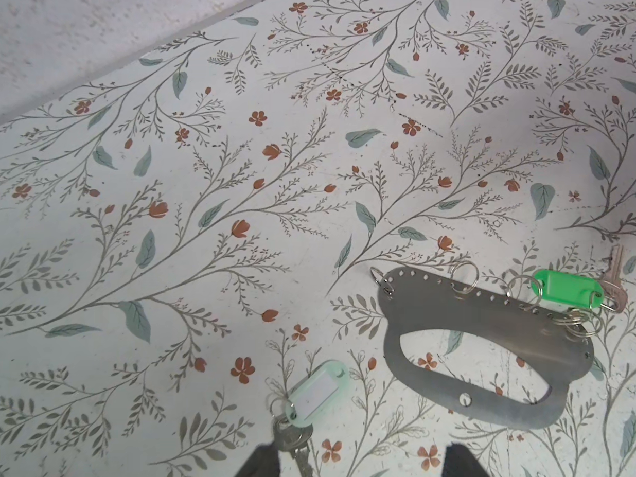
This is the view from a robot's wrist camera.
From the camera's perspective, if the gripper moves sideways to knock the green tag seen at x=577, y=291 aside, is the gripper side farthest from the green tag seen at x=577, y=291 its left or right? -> left
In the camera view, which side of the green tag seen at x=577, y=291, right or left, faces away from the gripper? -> right
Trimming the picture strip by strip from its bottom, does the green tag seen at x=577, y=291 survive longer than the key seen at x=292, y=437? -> yes
